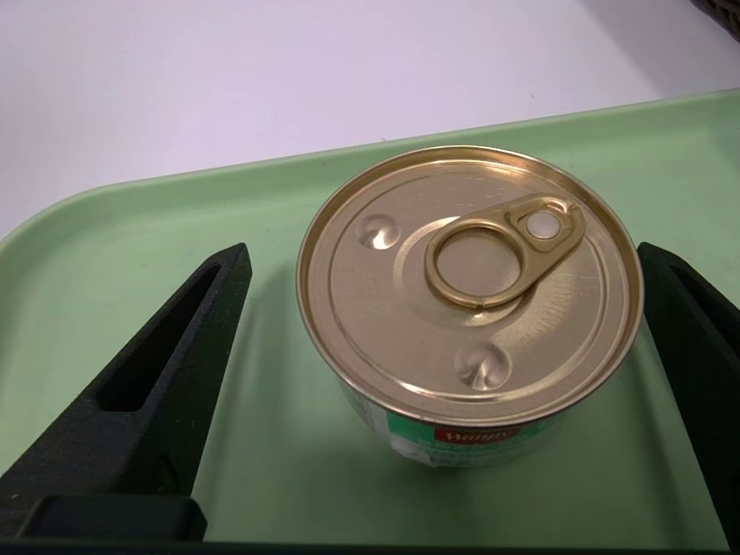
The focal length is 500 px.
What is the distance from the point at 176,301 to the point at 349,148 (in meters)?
0.080

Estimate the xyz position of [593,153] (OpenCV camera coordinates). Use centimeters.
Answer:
(7.4, -4.1, 16.3)

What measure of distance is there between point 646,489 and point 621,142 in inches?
4.35

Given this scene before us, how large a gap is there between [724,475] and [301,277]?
82mm

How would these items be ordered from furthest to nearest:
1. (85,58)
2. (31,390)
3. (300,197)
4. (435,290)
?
1. (85,58)
2. (300,197)
3. (31,390)
4. (435,290)

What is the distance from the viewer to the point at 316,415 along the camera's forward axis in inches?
4.76

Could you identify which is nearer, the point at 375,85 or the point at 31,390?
the point at 31,390

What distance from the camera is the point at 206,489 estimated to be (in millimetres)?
114

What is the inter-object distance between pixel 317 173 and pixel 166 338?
0.082 m

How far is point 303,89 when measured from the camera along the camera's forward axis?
0.666ft

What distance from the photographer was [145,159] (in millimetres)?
186

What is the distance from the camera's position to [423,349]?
0.298ft

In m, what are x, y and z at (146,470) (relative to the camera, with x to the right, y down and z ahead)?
(-0.031, 0.027, 0.071)

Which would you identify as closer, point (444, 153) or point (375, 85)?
point (444, 153)

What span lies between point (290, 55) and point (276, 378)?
0.499ft

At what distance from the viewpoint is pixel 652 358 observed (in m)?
0.122

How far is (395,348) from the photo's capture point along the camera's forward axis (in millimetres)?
91

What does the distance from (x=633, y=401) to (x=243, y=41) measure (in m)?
0.213

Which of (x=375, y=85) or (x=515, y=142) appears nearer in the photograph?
(x=515, y=142)

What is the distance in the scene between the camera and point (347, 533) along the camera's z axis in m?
0.106

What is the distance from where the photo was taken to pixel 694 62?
0.632 feet

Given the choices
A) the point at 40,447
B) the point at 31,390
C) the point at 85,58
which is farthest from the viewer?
the point at 85,58

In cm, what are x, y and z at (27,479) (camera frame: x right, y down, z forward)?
(-4.3, 2.5, 6.4)
